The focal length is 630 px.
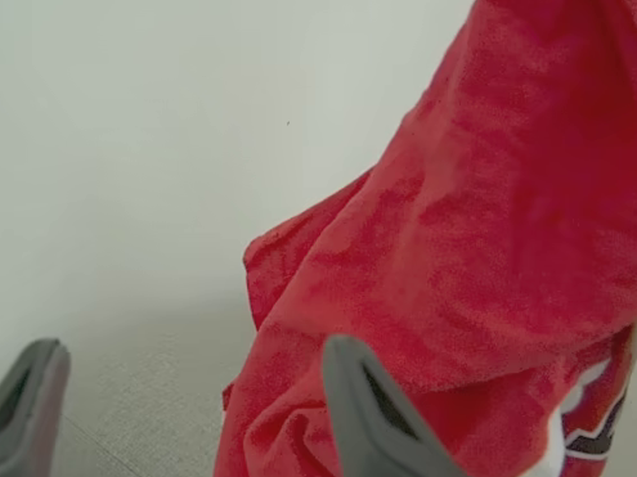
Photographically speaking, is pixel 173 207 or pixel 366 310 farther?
pixel 173 207

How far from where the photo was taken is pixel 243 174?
0.90 metres

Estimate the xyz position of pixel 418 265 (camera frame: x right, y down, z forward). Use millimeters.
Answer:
(27, 8, 186)

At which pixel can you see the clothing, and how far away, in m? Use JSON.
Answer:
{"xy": [514, 242], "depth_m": 0.181}

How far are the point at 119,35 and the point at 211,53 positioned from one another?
149 mm

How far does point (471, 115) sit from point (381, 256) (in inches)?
1.82

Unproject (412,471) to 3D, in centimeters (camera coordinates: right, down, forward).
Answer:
(1.2, 2.9, 8.0)

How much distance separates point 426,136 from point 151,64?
54.7cm

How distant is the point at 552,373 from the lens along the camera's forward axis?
0.634 ft

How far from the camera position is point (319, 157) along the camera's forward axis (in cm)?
108.5

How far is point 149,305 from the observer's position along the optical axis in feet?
2.70

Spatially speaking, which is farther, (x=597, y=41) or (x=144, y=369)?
(x=144, y=369)

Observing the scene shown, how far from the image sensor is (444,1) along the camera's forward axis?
126.6 centimetres

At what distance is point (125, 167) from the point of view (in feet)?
2.27

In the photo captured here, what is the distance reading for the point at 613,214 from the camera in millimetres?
176

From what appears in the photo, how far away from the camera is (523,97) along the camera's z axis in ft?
0.58

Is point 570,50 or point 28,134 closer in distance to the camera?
point 570,50

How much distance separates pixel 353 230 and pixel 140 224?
0.59 meters
